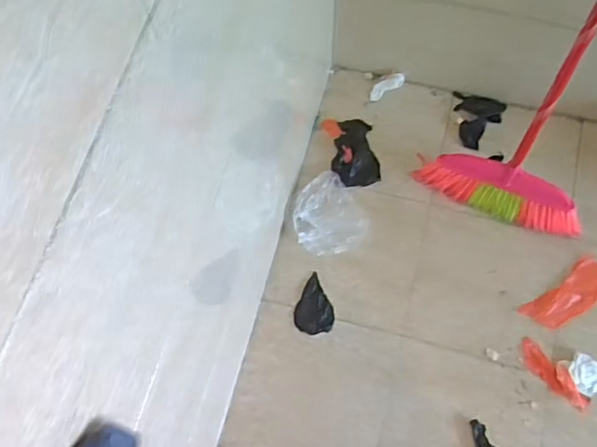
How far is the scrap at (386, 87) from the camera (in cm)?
155.9
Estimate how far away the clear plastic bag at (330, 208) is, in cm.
131.7
